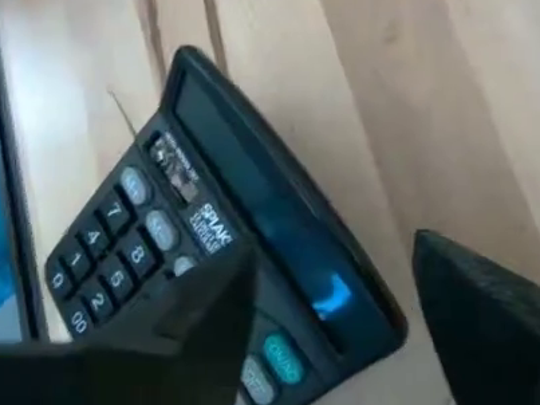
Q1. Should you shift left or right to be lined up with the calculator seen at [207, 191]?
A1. left

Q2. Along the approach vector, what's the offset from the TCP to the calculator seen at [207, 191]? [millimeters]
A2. roughly 41 mm

